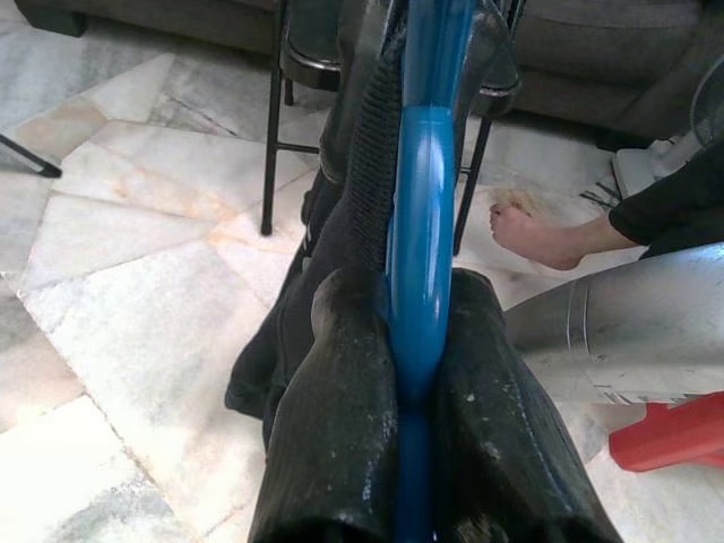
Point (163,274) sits thirty-three inches from the camera.
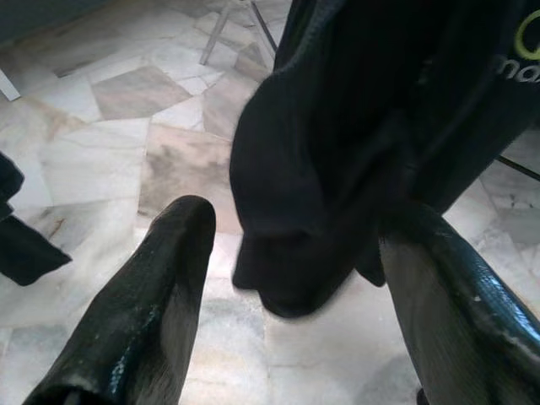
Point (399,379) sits twenty-seven inches from the camera.
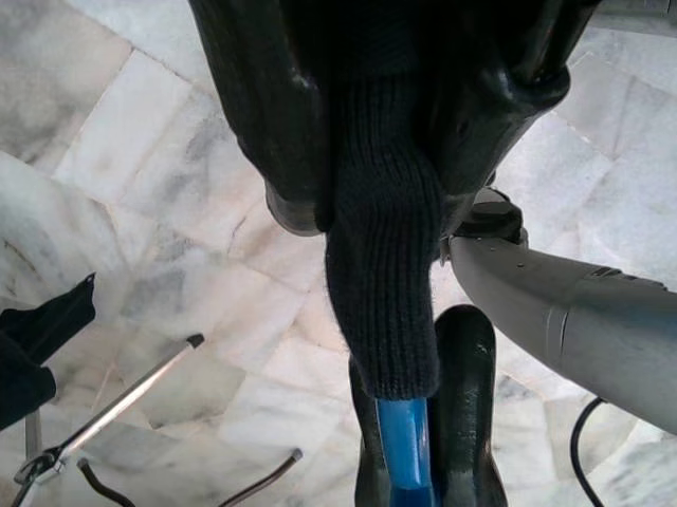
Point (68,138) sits thirty-one inches from the camera.
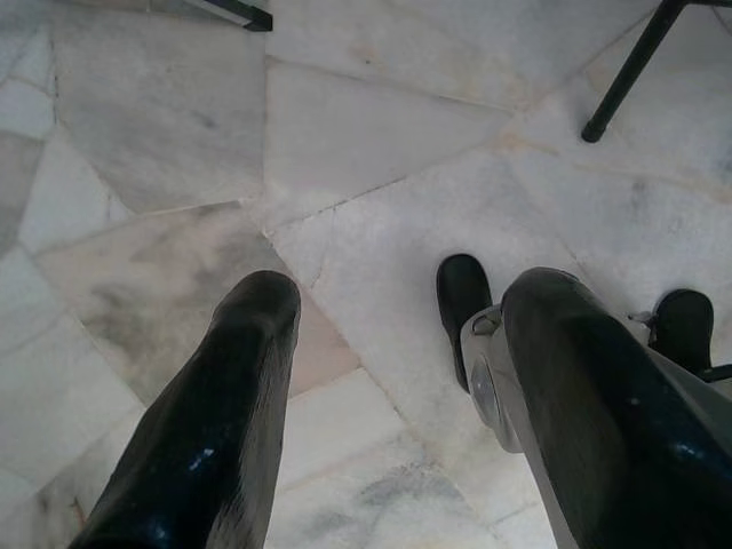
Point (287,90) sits twenty-five inches from the camera.
